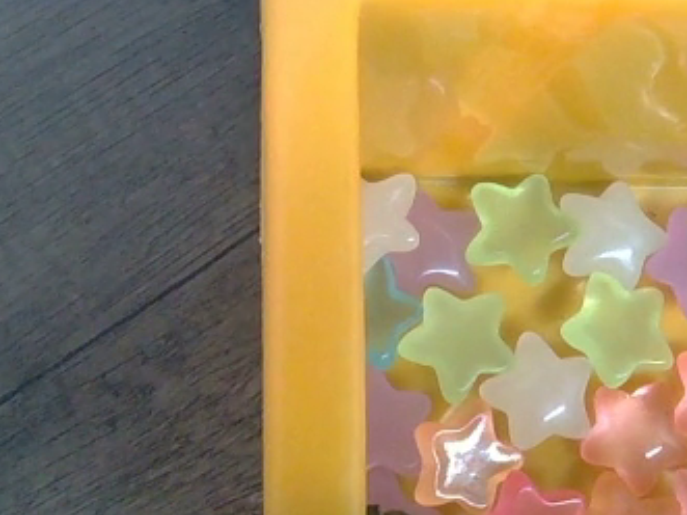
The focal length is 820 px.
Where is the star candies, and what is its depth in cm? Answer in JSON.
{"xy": [615, 424], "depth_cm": 15.0}
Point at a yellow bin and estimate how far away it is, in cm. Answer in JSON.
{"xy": [308, 173], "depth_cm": 8.4}
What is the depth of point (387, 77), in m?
0.106
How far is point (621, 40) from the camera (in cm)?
9.8
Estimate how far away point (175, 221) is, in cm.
16.2
